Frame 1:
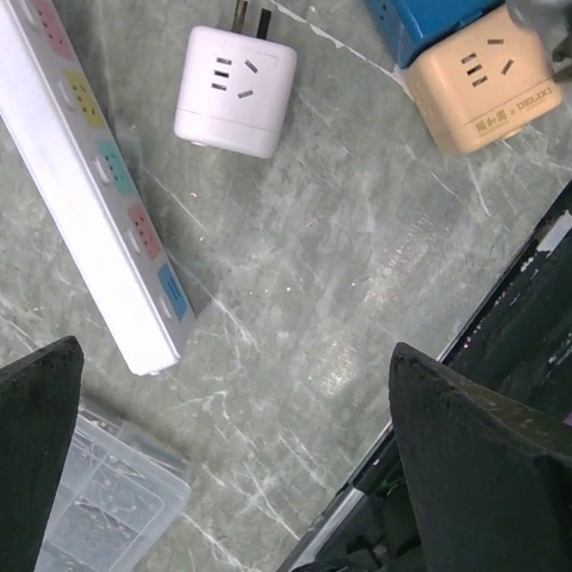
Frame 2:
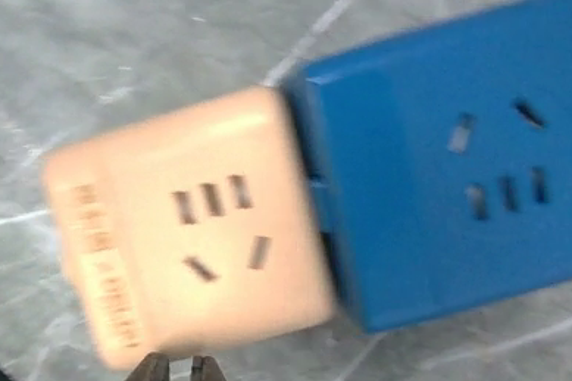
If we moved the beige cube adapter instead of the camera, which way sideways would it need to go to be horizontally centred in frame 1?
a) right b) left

b

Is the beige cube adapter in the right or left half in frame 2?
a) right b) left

b

